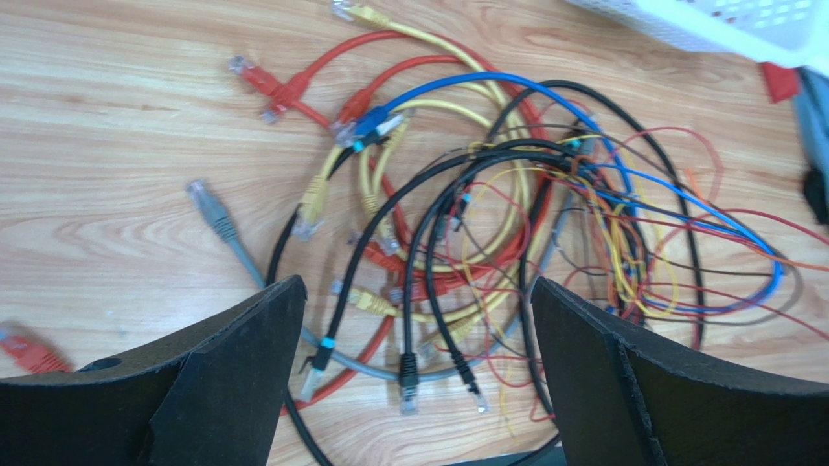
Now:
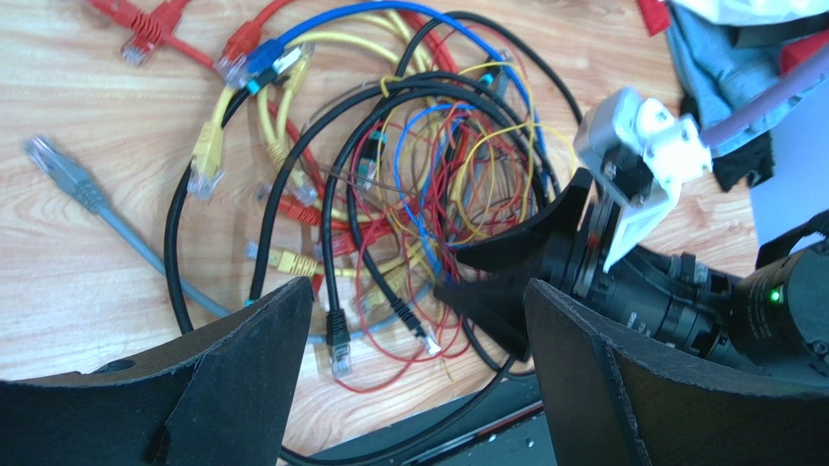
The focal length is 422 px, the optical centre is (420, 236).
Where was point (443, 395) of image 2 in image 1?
[492, 448]
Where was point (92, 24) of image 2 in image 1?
[243, 90]
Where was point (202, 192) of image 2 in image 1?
[303, 235]
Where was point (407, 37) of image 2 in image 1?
[502, 104]
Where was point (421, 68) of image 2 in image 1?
[512, 134]
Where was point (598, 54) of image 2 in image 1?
[706, 121]
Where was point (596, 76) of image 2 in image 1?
[701, 145]
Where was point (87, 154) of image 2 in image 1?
[225, 192]
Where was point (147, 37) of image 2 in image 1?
[281, 102]
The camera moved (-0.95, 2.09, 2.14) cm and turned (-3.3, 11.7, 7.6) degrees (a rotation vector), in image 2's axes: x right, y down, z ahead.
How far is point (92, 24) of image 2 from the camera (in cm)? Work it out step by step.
Match in image 1: (243, 90)
Lens distortion: small
Corrected for the turn = (243, 90) rotated by (3.3, -11.7, -7.6) degrees = (102, 77)
Shift in y = 77 - 24 = 53 px
Pixels from centre = 77 - 236 = -159 px
Depth = (focal length * move down - pixels from centre * move ahead) / shift = (422 * 2.09 - (-159) * 2.14) / 53 = (881.98 - (-340.26)) / 53 = 1222.24 / 53 = 23.1 cm
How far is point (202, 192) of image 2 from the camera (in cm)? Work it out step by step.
Match in image 1: (303, 235)
Lens distortion: small
Corrected for the turn = (303, 235) rotated by (3.3, -11.7, -7.6) degrees = (203, 232)
Shift in y = 232 - 192 = 40 px
Pixels from centre = 232 - 236 = -4 px
Depth = (focal length * move down - pixels from centre * move ahead) / shift = (422 * 2.09 - (-4) * 2.14) / 40 = (881.98 - (-8.56)) / 40 = 890.54 / 40 = 22.3 cm
